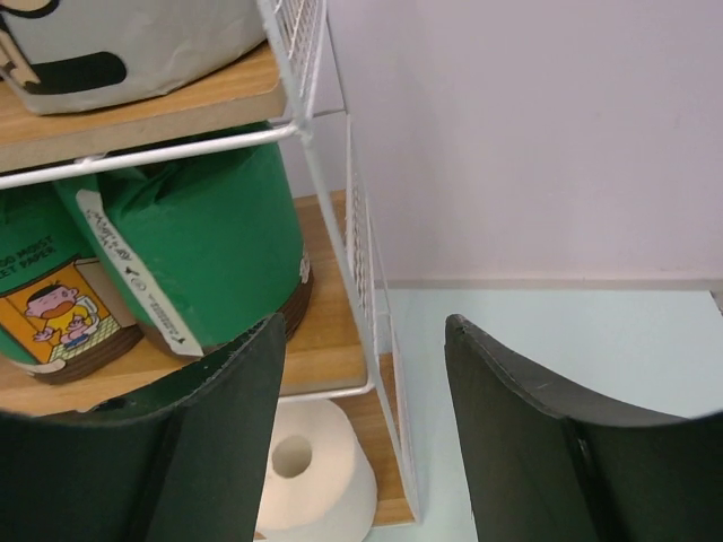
Between the spot at [658, 219] and the spot at [662, 305], how far is it? I need it in inches. Format: JSON
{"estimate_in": 4}
Is the spot at [661, 325] further back in the scene than the spot at [668, 473]? Format: JSON
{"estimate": true}
At what distance from the camera does the spot at [465, 300] appear? I need it in inches. Format: JSON
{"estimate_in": 24}
I want to know how far the spot at [426, 461] is from the camera. I need it in inches. Format: JSON
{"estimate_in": 18}
Please report the distance between the lens and the spot at [106, 326]. I need it in inches. Format: JSON
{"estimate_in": 10}
